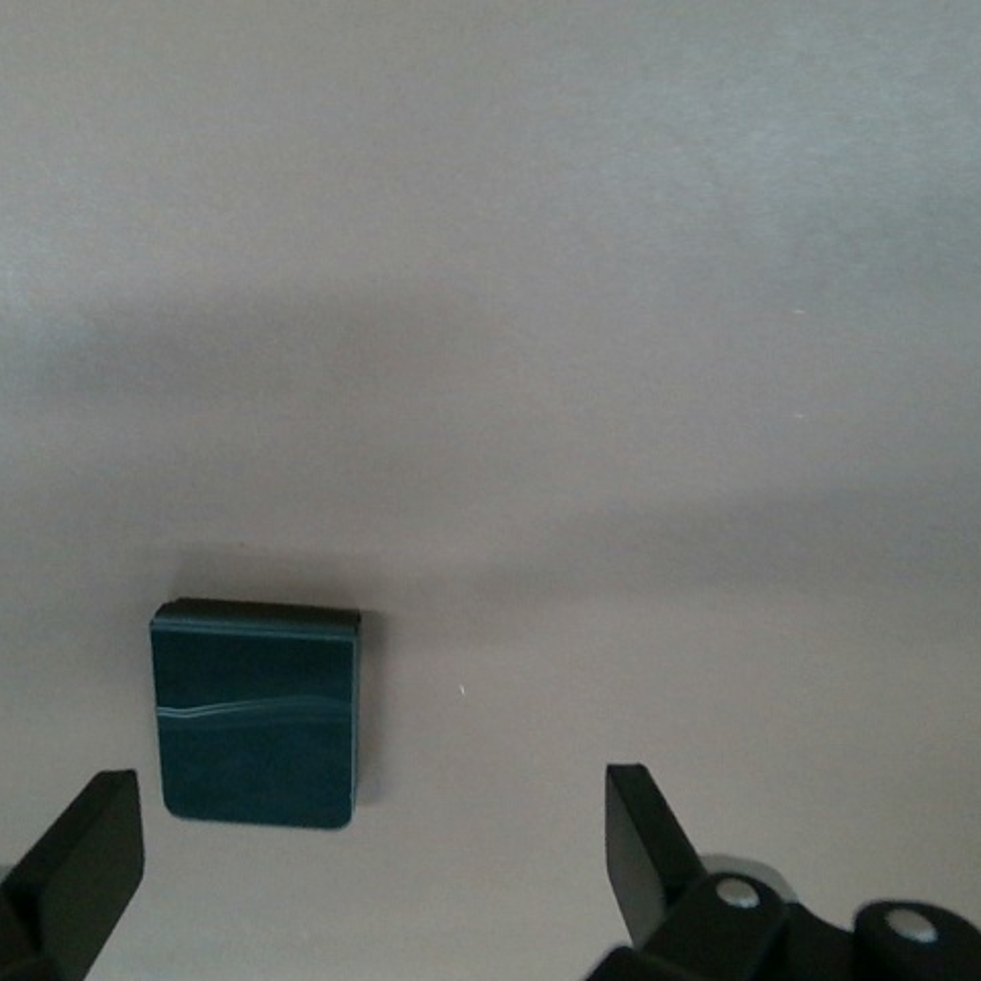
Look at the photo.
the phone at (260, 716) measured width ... 7.0 cm
